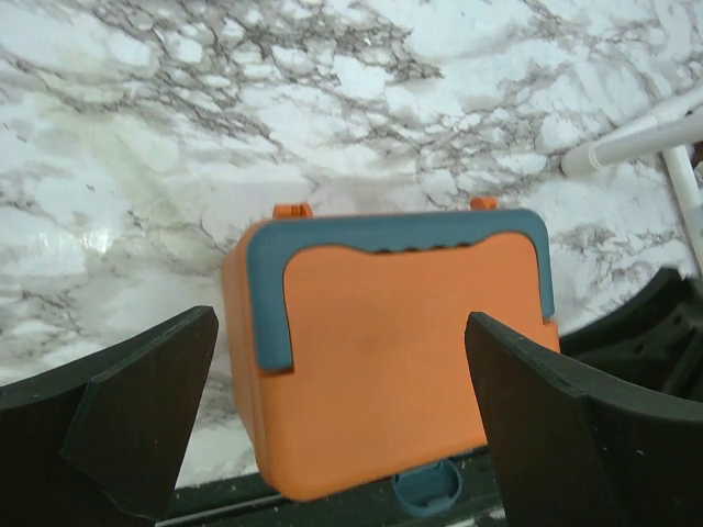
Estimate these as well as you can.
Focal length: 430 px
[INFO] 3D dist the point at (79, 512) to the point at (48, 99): 0.35 m.
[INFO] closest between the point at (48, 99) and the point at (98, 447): The point at (98, 447).
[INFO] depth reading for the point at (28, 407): 0.07 m.
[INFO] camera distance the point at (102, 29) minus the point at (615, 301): -0.22 m.
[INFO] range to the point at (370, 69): 0.43 m.
